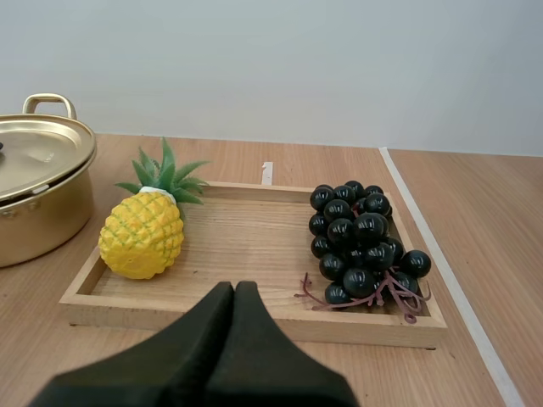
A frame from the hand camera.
Taking the spot at (347, 289) as the reference, the spot at (130, 75) is farther away by 20.7cm.
The distance between the lens and the spot at (329, 147) is 47.1cm.
Of the spot at (92, 47) and the spot at (518, 381), the one in front from the camera's view is the spot at (518, 381).
From where the picture was taken, the spot at (4, 201) is about 23.0cm away.
The distance separating the spot at (518, 381) and the spot at (108, 71) is roughly 51.9cm.
The spot at (108, 71) sits 42.4cm from the camera.
